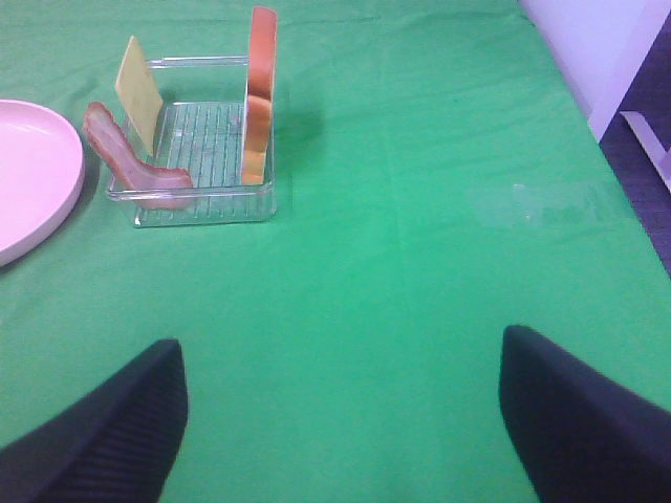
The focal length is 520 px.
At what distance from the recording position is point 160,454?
103mm

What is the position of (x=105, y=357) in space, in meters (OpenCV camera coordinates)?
(-0.163, 0.089, 0.375)

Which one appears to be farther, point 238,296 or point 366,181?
point 366,181

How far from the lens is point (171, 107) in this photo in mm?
557

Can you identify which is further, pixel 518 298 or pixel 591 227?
pixel 591 227

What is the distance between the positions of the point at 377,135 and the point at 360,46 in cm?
16.2

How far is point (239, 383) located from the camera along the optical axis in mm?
365

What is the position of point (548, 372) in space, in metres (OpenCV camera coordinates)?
(0.039, 0.025, 0.096)

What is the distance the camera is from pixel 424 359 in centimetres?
37.8

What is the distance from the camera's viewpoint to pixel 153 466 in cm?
10.0

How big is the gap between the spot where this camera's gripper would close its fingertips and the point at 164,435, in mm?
39

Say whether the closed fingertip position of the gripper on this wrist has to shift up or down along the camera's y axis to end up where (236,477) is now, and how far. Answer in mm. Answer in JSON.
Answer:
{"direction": "down", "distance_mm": 120}

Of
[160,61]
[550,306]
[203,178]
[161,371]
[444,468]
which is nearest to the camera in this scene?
[161,371]

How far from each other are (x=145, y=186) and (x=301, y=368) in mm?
207

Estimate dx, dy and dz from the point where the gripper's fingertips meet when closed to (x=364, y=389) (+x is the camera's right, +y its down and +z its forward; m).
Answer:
(0.020, 0.077, 0.243)

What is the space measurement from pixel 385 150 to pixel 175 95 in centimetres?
23.7

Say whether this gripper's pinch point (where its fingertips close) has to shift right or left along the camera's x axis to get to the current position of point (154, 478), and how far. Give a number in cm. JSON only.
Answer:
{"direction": "left", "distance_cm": 3.4}

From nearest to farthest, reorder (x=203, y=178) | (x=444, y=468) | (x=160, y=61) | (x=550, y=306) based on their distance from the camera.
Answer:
(x=444, y=468) → (x=550, y=306) → (x=203, y=178) → (x=160, y=61)

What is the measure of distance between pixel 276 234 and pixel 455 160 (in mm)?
193

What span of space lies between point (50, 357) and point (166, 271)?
3.91 inches

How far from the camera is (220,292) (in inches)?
16.20

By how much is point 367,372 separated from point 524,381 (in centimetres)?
27.3

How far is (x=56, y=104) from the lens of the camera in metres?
0.555

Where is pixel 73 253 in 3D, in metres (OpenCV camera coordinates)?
(-0.214, 0.016, 0.433)

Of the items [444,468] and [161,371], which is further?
[444,468]

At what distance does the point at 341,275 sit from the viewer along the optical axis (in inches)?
16.70

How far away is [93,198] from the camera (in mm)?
471
